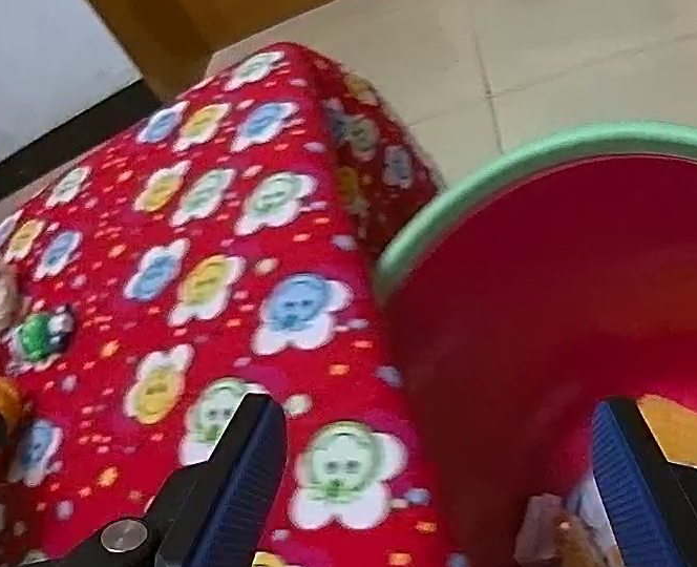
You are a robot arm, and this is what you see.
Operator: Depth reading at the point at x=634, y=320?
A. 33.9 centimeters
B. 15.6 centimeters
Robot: A.
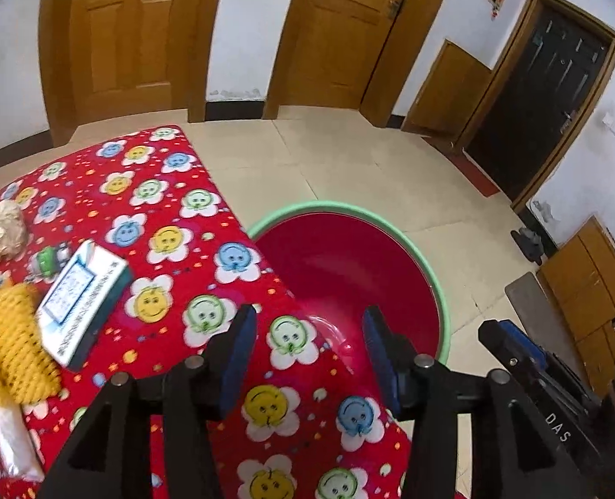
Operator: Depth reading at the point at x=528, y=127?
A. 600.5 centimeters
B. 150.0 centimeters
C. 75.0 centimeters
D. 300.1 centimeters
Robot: B.
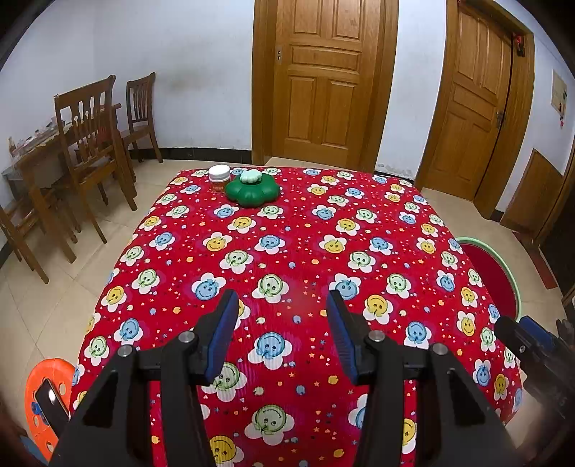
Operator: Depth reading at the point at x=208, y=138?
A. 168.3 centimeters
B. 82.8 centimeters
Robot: A.
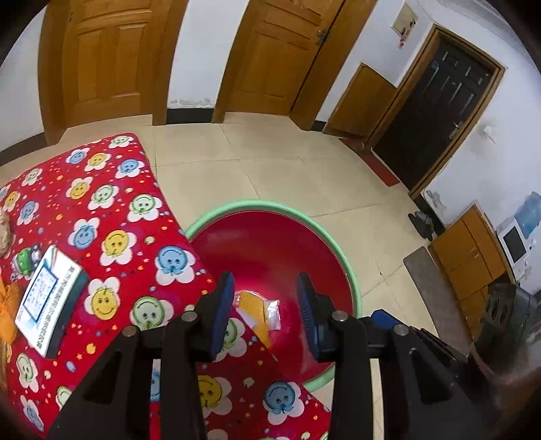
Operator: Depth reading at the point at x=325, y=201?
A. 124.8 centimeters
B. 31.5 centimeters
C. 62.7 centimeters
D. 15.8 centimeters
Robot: A.
